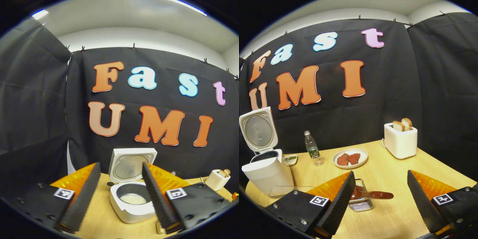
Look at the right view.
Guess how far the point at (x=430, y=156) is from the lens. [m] It's about 0.45 m away.
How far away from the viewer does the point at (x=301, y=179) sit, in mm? The depth is 429 mm.
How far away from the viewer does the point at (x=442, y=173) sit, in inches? It's about 12 in away.
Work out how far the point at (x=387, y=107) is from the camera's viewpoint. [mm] Roughly 815 mm.
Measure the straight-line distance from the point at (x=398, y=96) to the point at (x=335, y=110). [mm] They're about 487 mm apart.
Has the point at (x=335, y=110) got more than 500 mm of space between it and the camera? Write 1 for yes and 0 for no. 1
